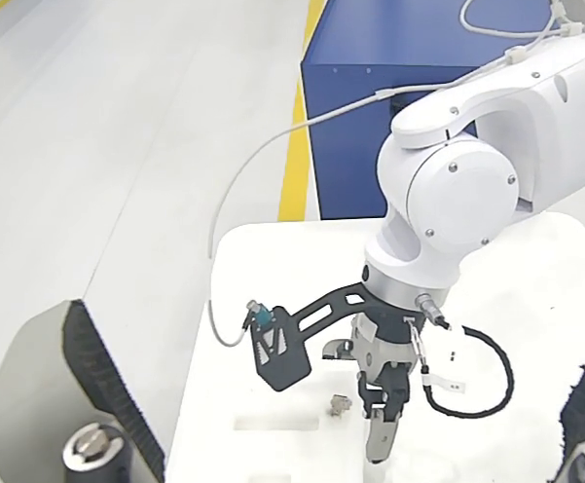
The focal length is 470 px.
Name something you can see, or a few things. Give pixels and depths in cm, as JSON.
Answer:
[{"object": "blue cabinet", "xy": [404, 10], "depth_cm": 87.1}]

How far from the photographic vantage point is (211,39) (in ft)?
9.654

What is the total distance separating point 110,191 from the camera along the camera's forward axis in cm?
200.2

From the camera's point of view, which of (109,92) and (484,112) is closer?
(484,112)

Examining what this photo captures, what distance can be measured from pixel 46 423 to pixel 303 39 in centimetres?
296.8

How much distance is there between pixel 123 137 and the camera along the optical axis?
7.485ft

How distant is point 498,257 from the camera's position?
0.686 meters

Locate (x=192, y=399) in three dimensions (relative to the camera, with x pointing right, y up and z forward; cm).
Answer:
(-11.9, -18.5, 54.6)

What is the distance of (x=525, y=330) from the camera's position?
58.4cm

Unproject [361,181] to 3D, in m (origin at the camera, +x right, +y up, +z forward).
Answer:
(0.120, 0.103, 0.826)

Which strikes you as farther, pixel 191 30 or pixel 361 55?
pixel 191 30

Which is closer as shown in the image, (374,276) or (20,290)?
(374,276)

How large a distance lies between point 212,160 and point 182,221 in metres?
0.378

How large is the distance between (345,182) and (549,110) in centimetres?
54.6

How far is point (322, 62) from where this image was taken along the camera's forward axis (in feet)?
2.390

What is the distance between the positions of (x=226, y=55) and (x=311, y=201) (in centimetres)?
136.7

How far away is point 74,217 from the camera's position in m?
1.904

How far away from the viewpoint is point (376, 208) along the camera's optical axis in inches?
33.51
